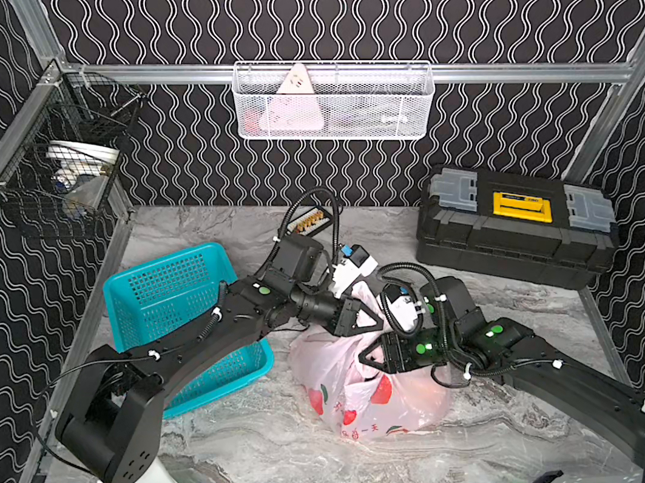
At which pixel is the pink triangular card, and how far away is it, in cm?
(281, 113), 88.9 cm
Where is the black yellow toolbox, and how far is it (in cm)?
(573, 225), 95.2 cm
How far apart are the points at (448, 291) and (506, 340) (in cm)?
10.0
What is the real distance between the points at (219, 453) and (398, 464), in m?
0.331
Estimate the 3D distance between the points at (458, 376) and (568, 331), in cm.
28.5
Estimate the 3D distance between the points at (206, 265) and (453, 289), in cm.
58.6
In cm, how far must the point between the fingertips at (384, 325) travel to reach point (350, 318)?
7.4
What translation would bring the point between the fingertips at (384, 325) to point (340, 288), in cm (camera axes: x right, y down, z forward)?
-7.6, -6.6, -3.9
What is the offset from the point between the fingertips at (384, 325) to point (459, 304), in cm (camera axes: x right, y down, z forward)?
9.3, -4.7, -10.7
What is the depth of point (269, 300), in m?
0.622
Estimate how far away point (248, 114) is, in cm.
89.3
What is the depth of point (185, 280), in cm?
103.5
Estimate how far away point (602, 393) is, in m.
0.490
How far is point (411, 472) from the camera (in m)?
0.819
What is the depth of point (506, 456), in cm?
83.6
